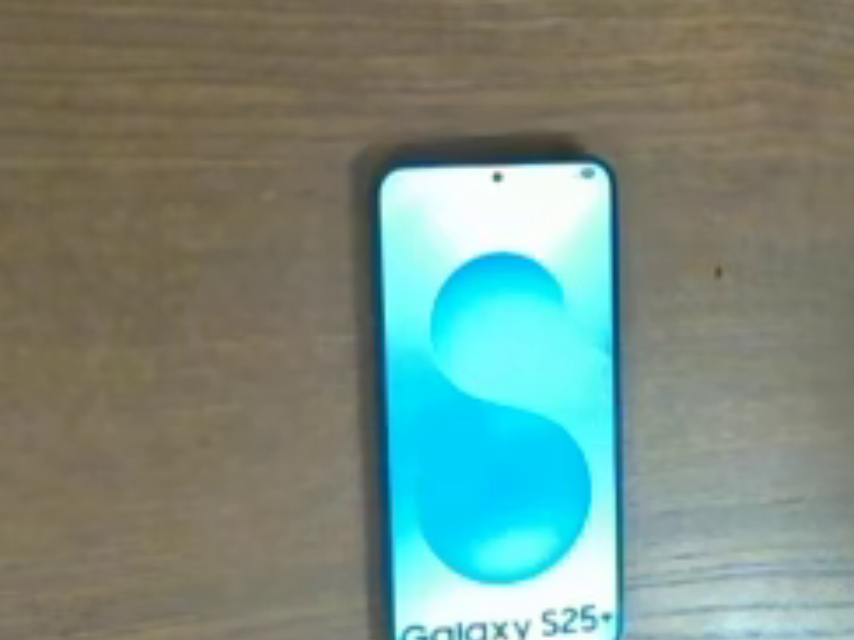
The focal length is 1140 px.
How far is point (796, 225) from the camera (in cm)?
37.4
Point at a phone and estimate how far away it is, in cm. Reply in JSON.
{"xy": [498, 232], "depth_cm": 34.2}
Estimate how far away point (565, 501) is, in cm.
35.3
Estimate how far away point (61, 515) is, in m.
0.330
